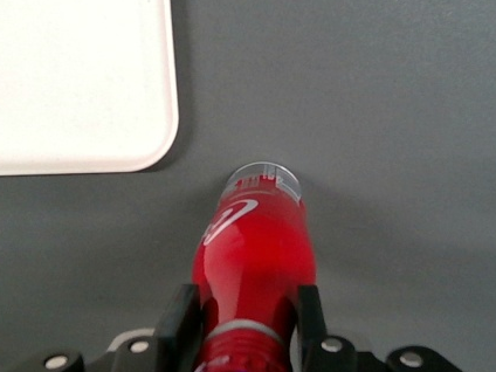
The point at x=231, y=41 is 0 inches above the table.
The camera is 11 inches above the table.
